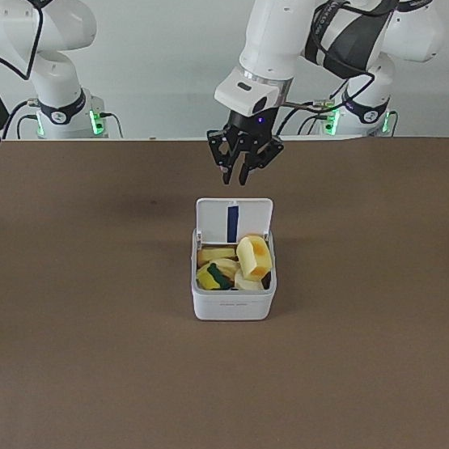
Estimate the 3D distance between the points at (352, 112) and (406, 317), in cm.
60.5
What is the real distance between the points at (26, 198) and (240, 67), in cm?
63.0
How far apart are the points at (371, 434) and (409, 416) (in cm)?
7.7
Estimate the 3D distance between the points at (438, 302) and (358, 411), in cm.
28.6
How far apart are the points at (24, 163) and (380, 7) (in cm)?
85.8
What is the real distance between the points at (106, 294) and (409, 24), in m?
0.869
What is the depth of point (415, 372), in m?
0.900
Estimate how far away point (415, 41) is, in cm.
110.5
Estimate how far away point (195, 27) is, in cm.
168.3
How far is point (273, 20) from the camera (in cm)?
66.8
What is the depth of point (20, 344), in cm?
91.9
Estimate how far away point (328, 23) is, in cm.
71.7
